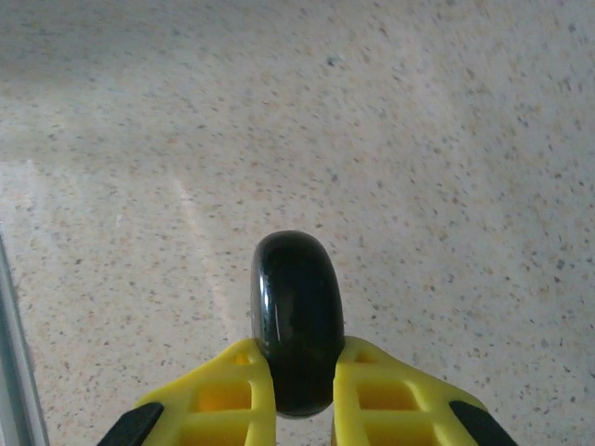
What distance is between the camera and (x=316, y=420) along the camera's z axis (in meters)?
0.206

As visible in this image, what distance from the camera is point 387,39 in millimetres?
212

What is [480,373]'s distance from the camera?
18.5 centimetres

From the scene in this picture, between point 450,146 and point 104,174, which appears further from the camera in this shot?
point 104,174

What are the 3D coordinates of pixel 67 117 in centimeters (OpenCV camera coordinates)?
(-17.5, -8.3, 27.3)

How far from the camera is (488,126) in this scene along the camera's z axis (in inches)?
7.61

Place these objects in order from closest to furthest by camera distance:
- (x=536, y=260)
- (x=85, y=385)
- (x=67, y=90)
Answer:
1. (x=536, y=260)
2. (x=85, y=385)
3. (x=67, y=90)

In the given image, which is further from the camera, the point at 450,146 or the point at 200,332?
the point at 200,332

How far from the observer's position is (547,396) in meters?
0.177

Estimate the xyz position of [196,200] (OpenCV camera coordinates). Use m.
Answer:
(-0.067, -0.017, 0.237)

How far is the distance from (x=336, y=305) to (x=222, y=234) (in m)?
0.156

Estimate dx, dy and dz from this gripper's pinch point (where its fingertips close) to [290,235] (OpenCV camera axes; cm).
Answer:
(-0.4, -3.2, 0.3)

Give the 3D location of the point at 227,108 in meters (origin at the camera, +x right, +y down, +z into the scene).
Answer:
(-0.047, -0.077, 0.236)

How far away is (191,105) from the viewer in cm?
24.4

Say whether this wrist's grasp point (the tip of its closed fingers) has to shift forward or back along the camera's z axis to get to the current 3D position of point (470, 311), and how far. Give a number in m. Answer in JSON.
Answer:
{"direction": "forward", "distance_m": 0.096}

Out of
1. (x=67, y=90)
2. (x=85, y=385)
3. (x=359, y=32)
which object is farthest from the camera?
(x=67, y=90)

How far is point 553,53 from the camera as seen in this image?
187mm

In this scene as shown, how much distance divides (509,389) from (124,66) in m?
0.316

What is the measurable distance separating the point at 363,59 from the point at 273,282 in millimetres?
176

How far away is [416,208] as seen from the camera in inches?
7.88

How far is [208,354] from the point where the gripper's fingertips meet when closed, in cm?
15.2

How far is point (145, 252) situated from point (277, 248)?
18.2 centimetres

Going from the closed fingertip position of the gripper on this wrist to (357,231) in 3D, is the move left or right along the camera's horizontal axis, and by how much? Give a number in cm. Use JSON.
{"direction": "right", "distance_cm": 3.2}

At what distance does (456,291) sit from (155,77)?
23.8 cm

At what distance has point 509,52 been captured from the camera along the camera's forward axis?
19.3 centimetres

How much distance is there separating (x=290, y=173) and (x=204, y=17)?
12.8 cm
